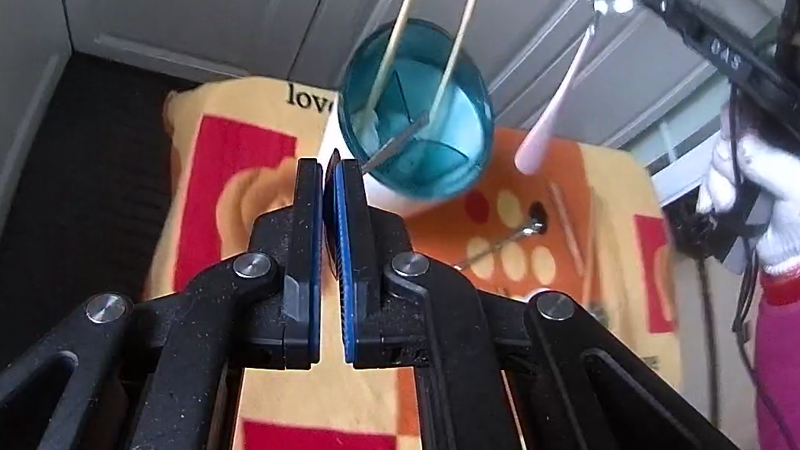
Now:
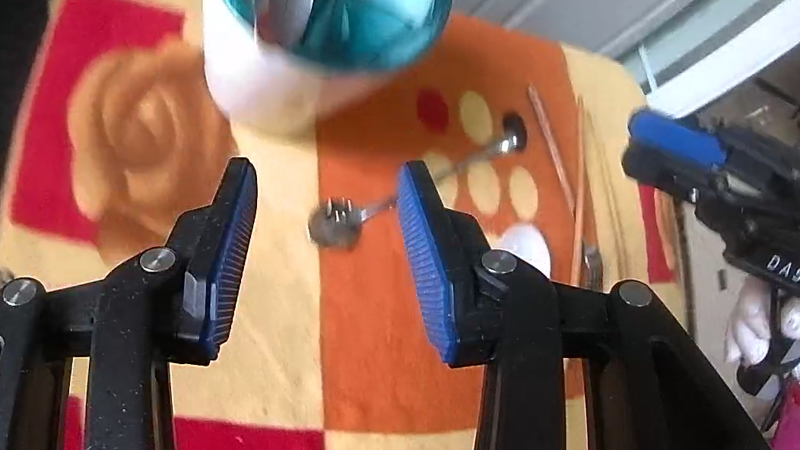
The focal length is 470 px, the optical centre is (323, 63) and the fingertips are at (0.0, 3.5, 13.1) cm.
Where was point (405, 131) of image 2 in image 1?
[458, 223]
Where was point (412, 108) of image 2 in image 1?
[462, 206]
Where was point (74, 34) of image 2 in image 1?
[212, 152]
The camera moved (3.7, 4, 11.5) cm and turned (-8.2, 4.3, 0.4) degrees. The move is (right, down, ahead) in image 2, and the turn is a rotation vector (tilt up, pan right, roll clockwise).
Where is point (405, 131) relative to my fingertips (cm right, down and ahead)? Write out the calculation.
In image 1: (458, 223)
Lens distortion: too large to triangulate
Depth ~ 32.1 cm
Right of the camera = (x - centre x) * depth / focal length = (405 - 323) * 32.1 / 470 = 5.6 cm
Down from the camera = (y - centre y) * depth / focal length = (131 - 63) * 32.1 / 470 = 4.6 cm
Offset = (right, down, depth) - fingertips = (5.6, 4.6, 32.1) - (0.0, 3.5, 13.1) = (5.6, 1.1, 19.0) cm
Is that point where the fingertips would close? no
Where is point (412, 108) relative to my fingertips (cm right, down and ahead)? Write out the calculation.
In image 1: (462, 206)
Lens distortion: too large to triangulate
Depth ~ 33.3 cm
Right of the camera = (x - centre x) * depth / focal length = (412 - 323) * 33.3 / 470 = 6.3 cm
Down from the camera = (y - centre y) * depth / focal length = (108 - 63) * 33.3 / 470 = 3.2 cm
Offset = (right, down, depth) - fingertips = (6.3, 3.2, 33.3) - (0.0, 3.5, 13.1) = (6.3, -0.3, 20.2) cm
Is that point where the fingertips would close? no
